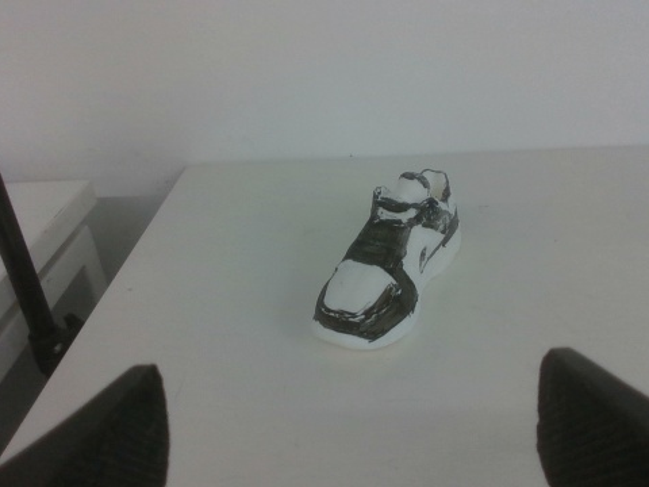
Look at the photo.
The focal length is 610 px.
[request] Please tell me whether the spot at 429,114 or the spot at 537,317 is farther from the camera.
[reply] spot at 429,114
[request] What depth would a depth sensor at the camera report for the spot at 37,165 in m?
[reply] 0.661
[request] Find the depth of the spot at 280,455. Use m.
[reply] 0.308
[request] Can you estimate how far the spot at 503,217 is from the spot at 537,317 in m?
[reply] 0.142
